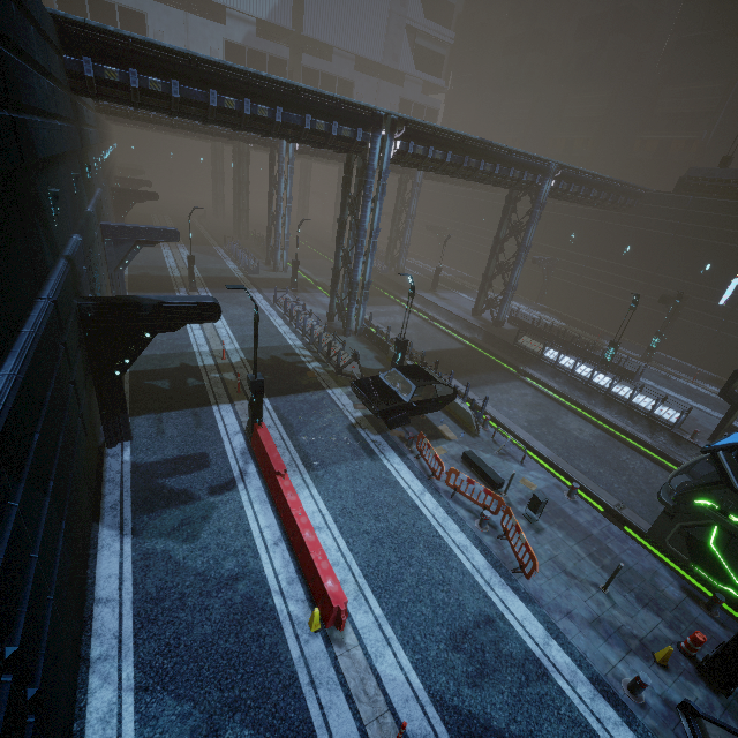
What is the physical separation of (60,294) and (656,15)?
64.3 metres

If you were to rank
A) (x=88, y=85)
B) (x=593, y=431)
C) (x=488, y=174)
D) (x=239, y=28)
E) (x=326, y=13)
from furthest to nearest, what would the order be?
(x=326, y=13) → (x=239, y=28) → (x=488, y=174) → (x=593, y=431) → (x=88, y=85)

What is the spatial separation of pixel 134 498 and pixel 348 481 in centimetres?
631

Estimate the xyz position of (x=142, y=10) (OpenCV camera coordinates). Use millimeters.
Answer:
(-24371, -38509, 39688)

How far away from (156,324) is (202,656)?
849 centimetres

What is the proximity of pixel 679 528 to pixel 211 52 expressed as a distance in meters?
60.6

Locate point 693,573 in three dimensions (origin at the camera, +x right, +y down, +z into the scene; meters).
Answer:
(10.00, 6.31, 11.37)

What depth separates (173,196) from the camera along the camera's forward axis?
73000 mm

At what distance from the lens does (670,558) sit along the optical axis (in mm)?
11914

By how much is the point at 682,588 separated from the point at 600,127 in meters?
56.0

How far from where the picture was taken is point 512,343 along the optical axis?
1089 inches

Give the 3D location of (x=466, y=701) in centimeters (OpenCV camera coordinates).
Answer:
(199, 679, 753)

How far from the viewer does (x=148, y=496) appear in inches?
420

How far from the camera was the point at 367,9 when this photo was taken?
49.5 m

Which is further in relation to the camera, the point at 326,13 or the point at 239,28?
the point at 326,13

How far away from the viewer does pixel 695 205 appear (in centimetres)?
2877

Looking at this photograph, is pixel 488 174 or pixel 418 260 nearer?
pixel 488 174

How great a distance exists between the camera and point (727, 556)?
10.5 meters

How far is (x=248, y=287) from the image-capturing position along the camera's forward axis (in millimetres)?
29312

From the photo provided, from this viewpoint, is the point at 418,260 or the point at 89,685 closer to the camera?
the point at 89,685

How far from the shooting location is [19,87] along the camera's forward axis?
670 centimetres

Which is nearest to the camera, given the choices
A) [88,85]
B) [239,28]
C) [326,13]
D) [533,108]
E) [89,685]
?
[89,685]

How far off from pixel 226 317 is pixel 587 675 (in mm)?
22749
